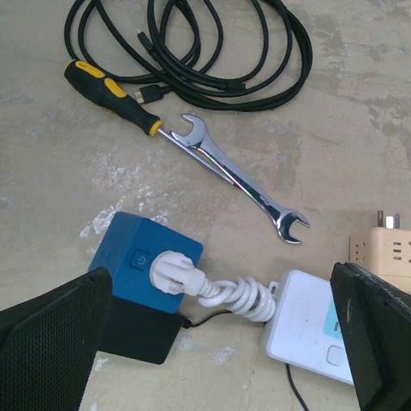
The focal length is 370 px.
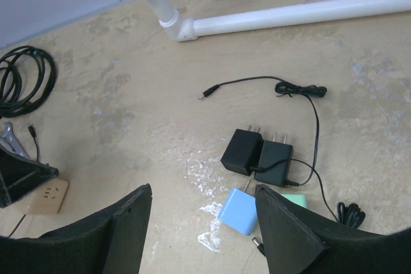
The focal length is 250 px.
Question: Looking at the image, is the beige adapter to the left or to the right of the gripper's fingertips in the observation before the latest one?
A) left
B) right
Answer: B

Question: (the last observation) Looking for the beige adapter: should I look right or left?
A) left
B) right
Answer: A

